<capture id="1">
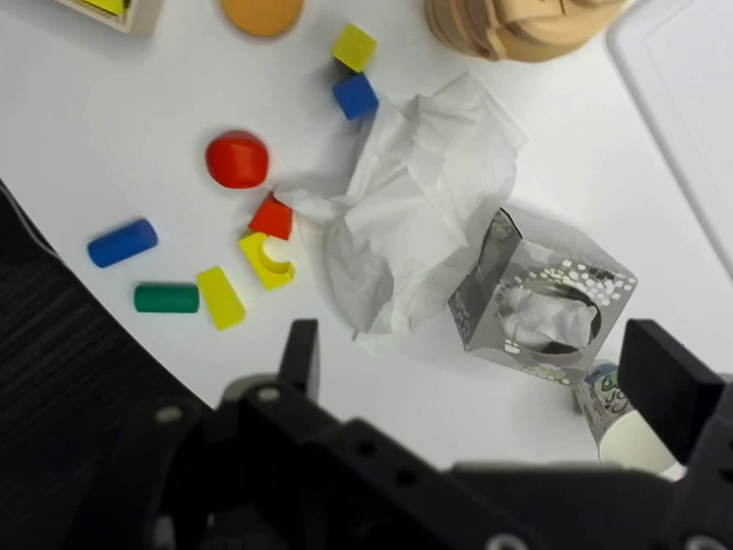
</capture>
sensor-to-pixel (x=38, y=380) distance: 1531mm
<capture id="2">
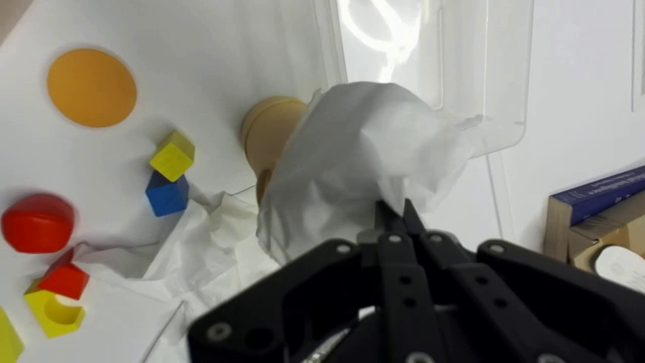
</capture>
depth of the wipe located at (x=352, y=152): 161mm
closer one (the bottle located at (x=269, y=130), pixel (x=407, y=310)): pixel (x=407, y=310)
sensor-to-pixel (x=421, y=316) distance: 84mm
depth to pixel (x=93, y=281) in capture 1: 589mm
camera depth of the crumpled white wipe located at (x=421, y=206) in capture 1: 520mm
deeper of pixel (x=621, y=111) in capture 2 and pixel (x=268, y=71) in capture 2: pixel (x=621, y=111) in capture 2
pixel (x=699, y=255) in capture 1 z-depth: 603mm
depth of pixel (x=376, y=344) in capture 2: 84mm
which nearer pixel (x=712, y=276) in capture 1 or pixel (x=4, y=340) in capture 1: pixel (x=712, y=276) in capture 1
